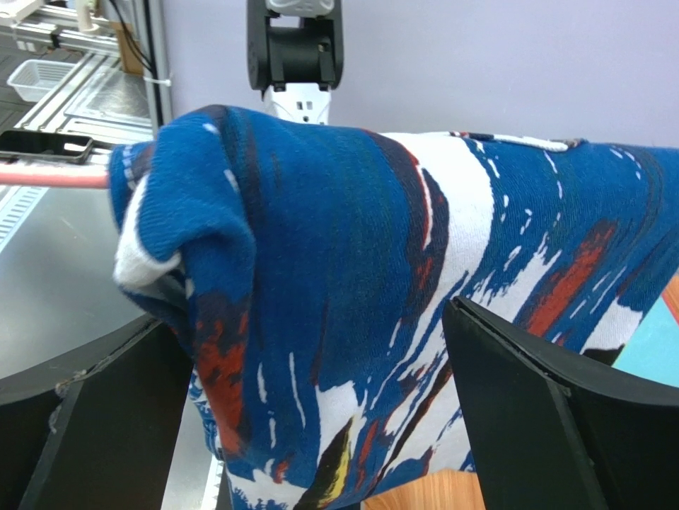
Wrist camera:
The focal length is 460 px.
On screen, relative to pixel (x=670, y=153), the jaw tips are lower.
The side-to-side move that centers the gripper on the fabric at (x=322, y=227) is 1 millimeter right.
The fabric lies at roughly 120 millimeters from the camera.
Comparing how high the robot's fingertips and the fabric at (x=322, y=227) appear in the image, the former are lower.
